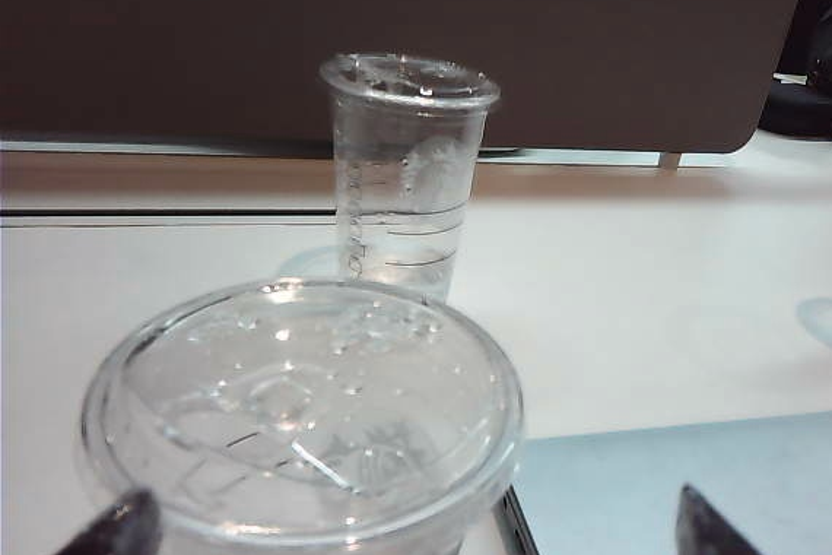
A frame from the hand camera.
### How far away from the fingertips is the laptop @ (825, 491), in millimeters? A rough figure will do.
about 265 millimeters

